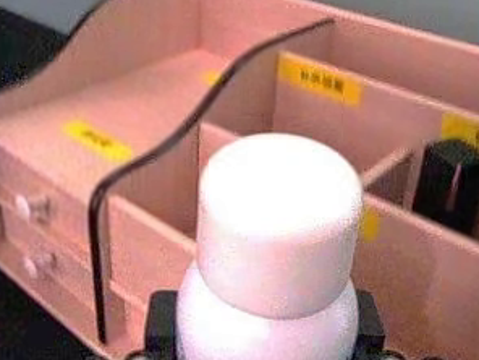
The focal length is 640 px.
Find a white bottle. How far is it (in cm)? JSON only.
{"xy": [264, 299], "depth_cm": 12.4}
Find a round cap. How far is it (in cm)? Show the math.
Pixel: (279, 195)
Opposite edges: (274, 317), (283, 135)
Span in pixels = sqrt((283 - 274)^2 + (317 - 135)^2) = 182 px
Physical span: about 3.7 cm
Depth = focal length * physical span / span in pixels = 640 * 3.7 / 182 = 13.0 cm
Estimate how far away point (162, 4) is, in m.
0.418
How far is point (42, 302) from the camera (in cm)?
33.9
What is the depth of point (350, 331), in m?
0.136
